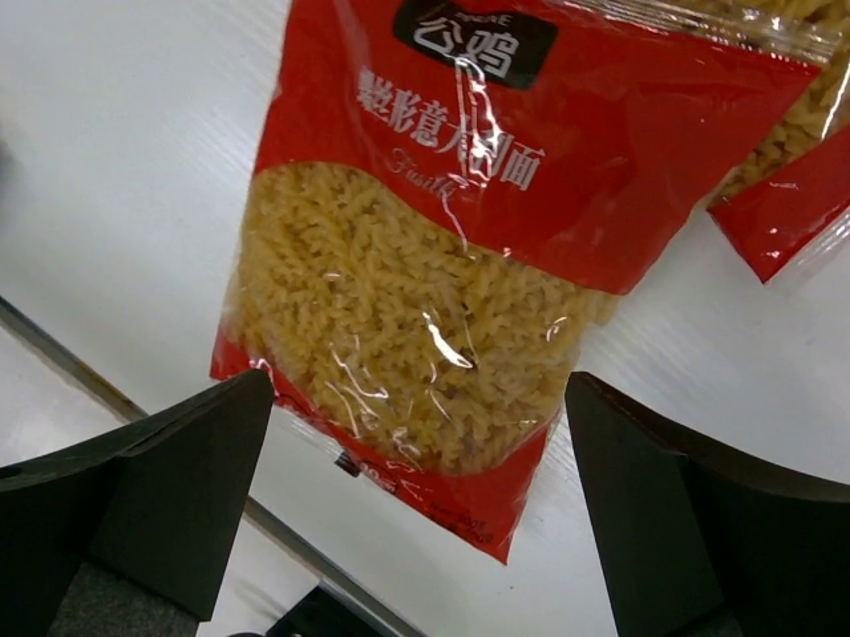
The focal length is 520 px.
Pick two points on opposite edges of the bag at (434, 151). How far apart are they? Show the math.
True size ≈ 15.6 cm
Edges: (284, 55), (636, 281)
Size in the image = sqrt((636 - 284)^2 + (281 - 55)^2) = 418 px
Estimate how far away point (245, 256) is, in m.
0.231
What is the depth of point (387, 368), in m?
0.208
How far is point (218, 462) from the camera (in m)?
0.115
